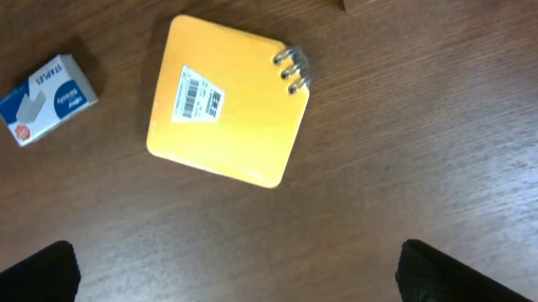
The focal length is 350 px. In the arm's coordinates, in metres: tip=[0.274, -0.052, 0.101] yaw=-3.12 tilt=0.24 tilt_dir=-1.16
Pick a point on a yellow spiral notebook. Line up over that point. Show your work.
Yellow spiral notebook: pixel (233, 92)
Where the gripper would land: (258, 156)
Offset right in the picture ~ -0.013 m
Offset up in the picture ~ 0.035 m
Picture right, in the arm's axes = (cos(yaw), sin(yaw)) = (cos(-3.12), sin(-3.12)) = (-1.000, -0.022)
Picture up, in the arm's axes = (-sin(yaw), cos(yaw)) = (0.022, -1.000)
Move = offset right * picture right + offset up * picture up = -0.013 * (-1.000, -0.022) + 0.035 * (0.022, -1.000) = (0.014, -0.035) m
New position = tip + move = (0.274, -0.052) + (0.014, -0.035) = (0.288, -0.087) m
Length of the move = sqrt(0.014**2 + (-0.035)**2) = 0.038 m
Already lined up (within 0.02 m)? 0.038 >= 0.02, so no
